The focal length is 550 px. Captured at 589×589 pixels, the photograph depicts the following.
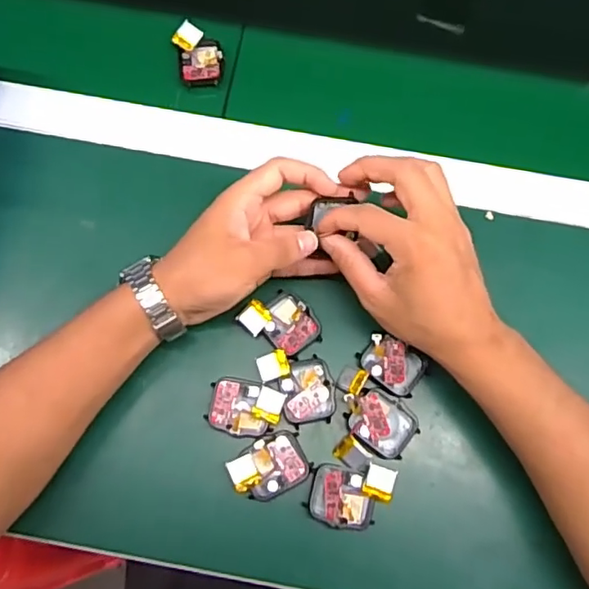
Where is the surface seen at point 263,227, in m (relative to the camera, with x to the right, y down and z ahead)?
(-0.022, -0.047, 0.388)

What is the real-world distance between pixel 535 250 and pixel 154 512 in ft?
1.145

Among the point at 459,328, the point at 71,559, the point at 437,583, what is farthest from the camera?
the point at 71,559

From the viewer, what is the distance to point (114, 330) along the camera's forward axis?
353 mm

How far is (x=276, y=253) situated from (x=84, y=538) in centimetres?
23.3

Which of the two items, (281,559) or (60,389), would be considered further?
(281,559)

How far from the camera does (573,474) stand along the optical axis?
328mm

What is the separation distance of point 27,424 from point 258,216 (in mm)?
196

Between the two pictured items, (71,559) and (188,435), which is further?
(71,559)

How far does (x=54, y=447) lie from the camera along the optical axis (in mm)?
354

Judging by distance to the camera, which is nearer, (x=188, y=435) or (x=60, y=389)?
(x=60, y=389)

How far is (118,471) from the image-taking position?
385 millimetres

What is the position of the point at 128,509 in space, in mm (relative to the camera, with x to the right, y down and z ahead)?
(-115, 149, 385)

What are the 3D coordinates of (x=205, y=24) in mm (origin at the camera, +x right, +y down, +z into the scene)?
(-76, -230, 472)

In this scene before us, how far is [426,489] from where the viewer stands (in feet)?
1.272

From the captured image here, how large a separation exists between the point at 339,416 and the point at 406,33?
108.4 centimetres

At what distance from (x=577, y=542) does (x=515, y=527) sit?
49 mm

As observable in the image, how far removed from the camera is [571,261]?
0.436 meters

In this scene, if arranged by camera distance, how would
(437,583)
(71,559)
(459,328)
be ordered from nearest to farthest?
(459,328), (437,583), (71,559)

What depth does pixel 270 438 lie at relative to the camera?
0.380 metres

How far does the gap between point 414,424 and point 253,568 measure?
0.157 m

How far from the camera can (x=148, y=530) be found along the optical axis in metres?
0.388

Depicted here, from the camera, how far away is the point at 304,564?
0.401 m
